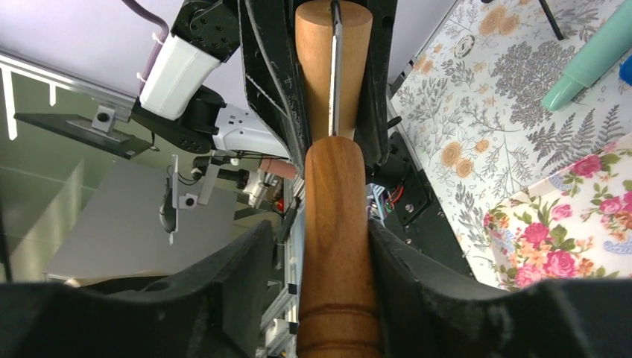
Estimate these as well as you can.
(1) In camera depth, does carrying the teal tube located at (600, 54) to the rolling pin located at (338, 322) take it farther from the lens or closer to the lens?
Solution: Closer
(2) Should the teal tube located at (600, 54) be moved right or left so that it lands in the horizontal middle of the photo?
Solution: Left
(3) Relative to the photo, should the teal tube located at (600, 54) be pushed down or up so it arrives at the rolling pin located at (338, 322)?
Solution: Down
(4) left or right: which way does the teal tube located at (600, 54) go to reach the rolling pin located at (338, 322)?
Solution: Left
